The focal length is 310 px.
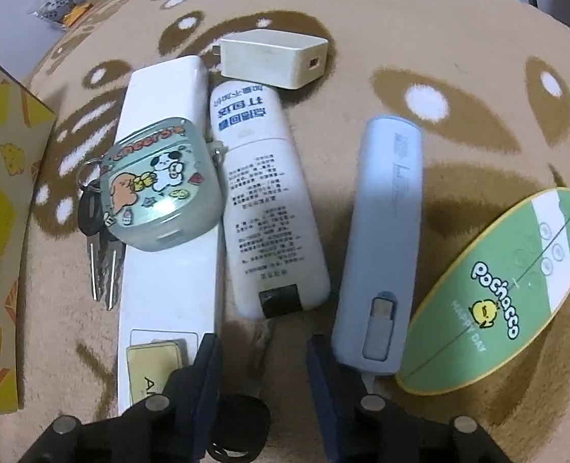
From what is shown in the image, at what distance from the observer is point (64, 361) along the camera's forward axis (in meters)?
0.14

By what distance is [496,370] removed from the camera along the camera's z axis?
10.6 cm

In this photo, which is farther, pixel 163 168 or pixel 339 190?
pixel 339 190

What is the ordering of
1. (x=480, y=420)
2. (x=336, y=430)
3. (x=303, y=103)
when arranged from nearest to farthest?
1. (x=336, y=430)
2. (x=480, y=420)
3. (x=303, y=103)

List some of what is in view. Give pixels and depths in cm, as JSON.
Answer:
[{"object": "cartoon earbud case", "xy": [158, 190], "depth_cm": 12.0}, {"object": "pale blue case", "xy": [385, 241], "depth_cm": 11.5}, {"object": "white charger", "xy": [273, 59], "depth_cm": 14.5}, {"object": "green oval card", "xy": [505, 292], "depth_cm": 11.2}, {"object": "black key", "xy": [240, 422], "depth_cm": 10.3}, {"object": "white tube", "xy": [265, 178], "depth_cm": 13.6}]

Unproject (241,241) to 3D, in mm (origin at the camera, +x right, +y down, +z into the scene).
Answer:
(-18, 4, 131)

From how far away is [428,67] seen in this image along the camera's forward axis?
167 mm

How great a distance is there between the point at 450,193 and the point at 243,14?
0.21 meters

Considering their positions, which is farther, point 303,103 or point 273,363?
point 303,103

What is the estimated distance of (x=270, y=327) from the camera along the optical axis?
0.13 meters

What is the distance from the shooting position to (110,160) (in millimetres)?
130

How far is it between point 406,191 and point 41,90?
0.39 m

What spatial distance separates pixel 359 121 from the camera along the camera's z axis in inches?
6.24

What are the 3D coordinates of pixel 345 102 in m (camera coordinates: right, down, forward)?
(0.034, -0.073, 0.164)

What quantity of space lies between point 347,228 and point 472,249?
0.192 ft

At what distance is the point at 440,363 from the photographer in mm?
109

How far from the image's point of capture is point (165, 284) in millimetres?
132

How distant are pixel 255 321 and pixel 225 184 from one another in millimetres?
63
